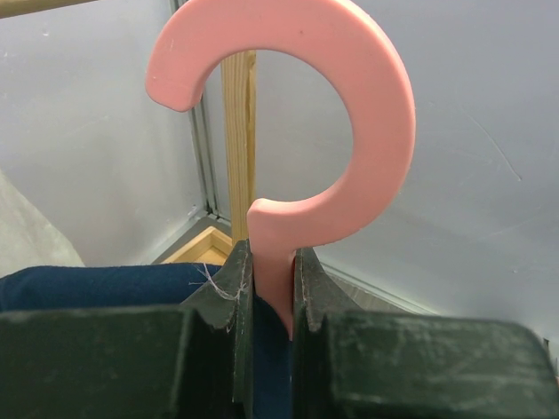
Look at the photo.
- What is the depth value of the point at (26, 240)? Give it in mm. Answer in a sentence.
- Measured from the camera, the point at (26, 240) is 426 millimeters away.
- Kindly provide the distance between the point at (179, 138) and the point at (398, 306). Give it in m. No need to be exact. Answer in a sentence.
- The direct distance between the point at (179, 138) and the point at (398, 306) works out to 0.57 meters.
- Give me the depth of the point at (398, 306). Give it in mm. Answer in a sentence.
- The camera sees the point at (398, 306) at a depth of 693 millimeters.
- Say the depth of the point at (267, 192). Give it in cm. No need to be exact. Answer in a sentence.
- The point at (267, 192) sits 80 centimeters from the camera.
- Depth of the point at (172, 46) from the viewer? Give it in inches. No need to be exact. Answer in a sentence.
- From the lens, the point at (172, 46) is about 4 inches away.
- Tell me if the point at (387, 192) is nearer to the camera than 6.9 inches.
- Yes
